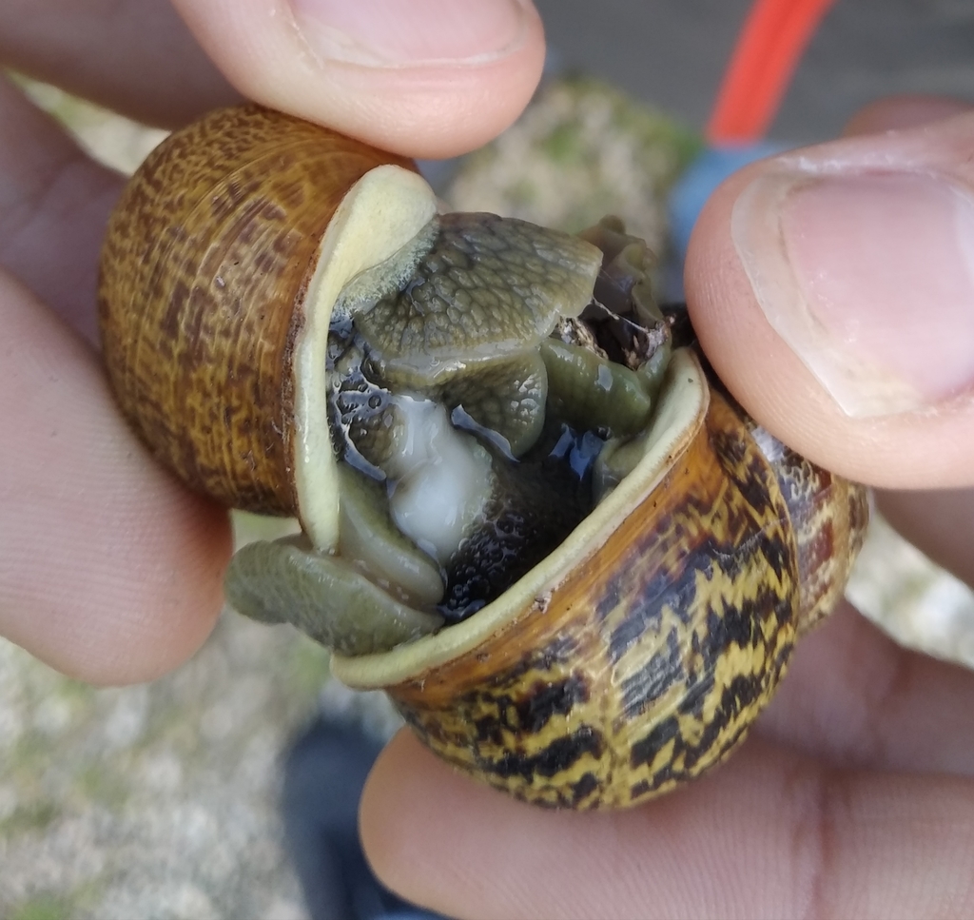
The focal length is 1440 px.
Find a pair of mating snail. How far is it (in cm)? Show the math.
Position in the image: (468, 456)
Opposite edges: (134, 182), (760, 708)
Apparent size = sqrt((760 - 134)^2 + (708 - 182)^2) = 818 px
Actual size: about 5.2 cm
Distance = focal length * actual size / apparent size = 1440 * 5.2 / 818 = 9.2 cm
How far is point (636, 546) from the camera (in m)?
0.088
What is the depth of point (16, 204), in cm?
12.5
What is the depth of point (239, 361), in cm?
8.8
